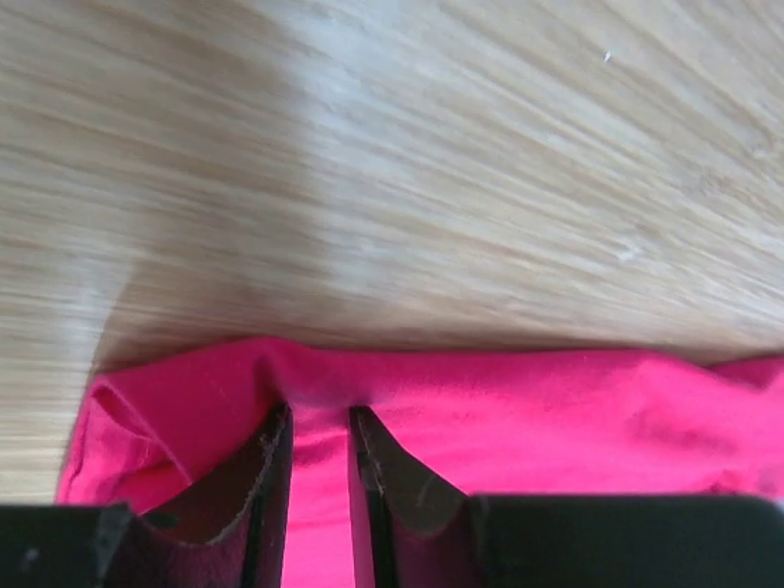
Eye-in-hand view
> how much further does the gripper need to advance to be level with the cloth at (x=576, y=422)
approximately 0.7 in
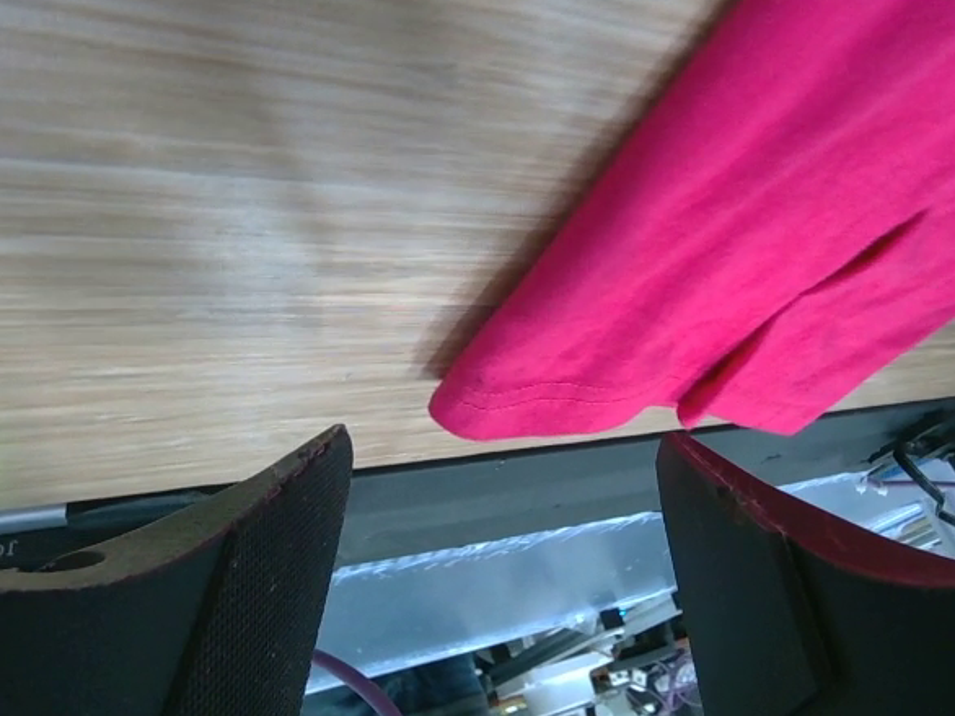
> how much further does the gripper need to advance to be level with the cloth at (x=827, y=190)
approximately 2.2 in
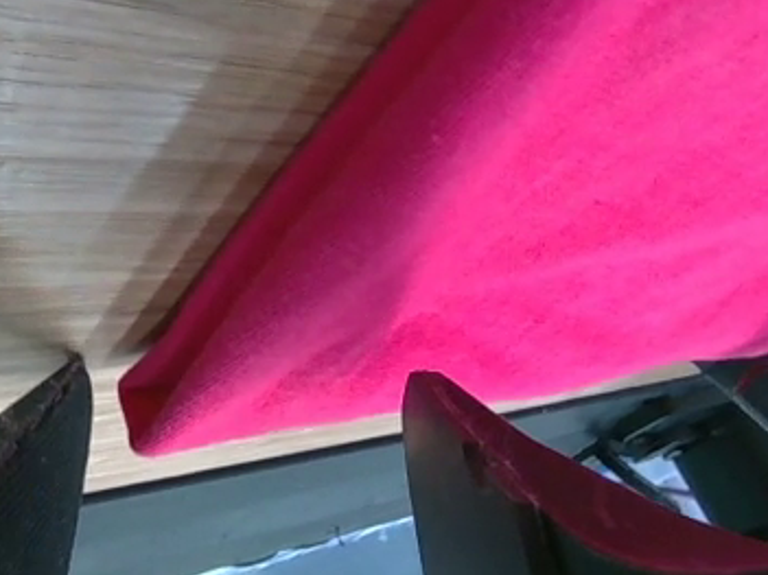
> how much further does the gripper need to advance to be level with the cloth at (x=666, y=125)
approximately 0.5 in
